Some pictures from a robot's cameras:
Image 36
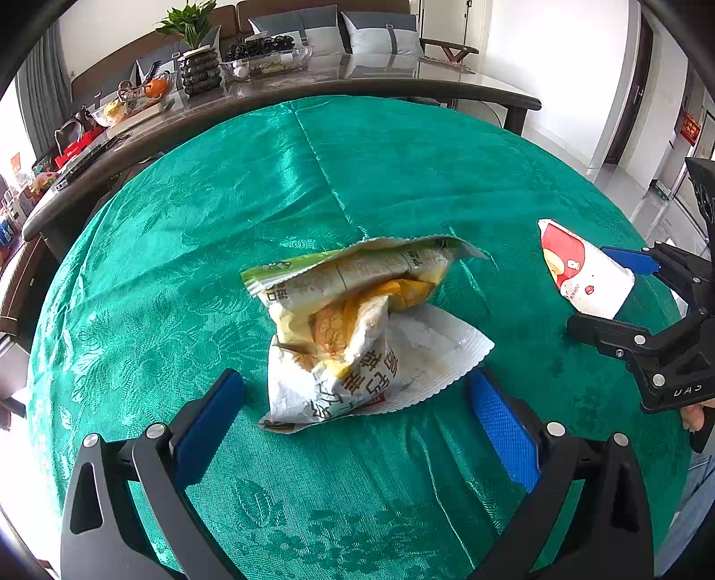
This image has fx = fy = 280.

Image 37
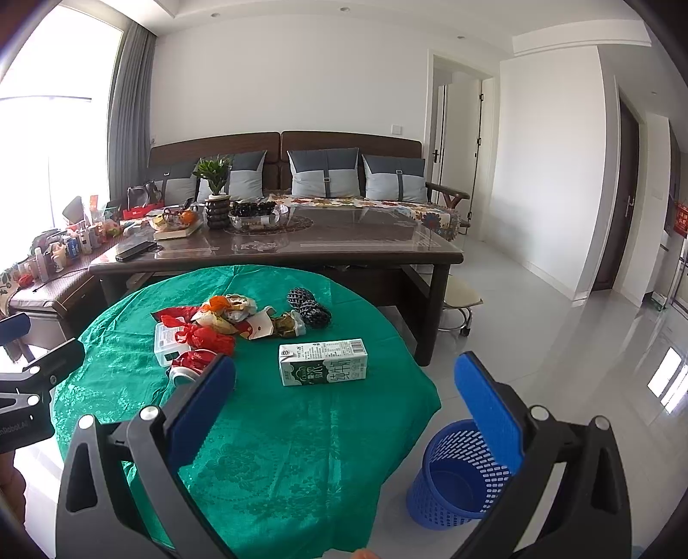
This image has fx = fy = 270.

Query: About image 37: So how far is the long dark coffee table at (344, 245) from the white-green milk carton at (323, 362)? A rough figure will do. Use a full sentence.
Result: The segment joining the long dark coffee table at (344, 245) and the white-green milk carton at (323, 362) has a length of 510 mm.
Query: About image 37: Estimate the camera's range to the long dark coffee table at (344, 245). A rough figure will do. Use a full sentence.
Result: The long dark coffee table at (344, 245) has a depth from the camera of 795 mm.
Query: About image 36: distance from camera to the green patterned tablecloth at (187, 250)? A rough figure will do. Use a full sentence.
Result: The range from the camera to the green patterned tablecloth at (187, 250) is 155 mm.
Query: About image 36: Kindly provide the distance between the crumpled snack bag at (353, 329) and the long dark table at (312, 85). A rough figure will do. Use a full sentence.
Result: The straight-line distance between the crumpled snack bag at (353, 329) and the long dark table at (312, 85) is 444 mm.
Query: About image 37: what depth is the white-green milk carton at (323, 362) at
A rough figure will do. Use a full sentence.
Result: The camera is separated from the white-green milk carton at (323, 362) by 336 mm.
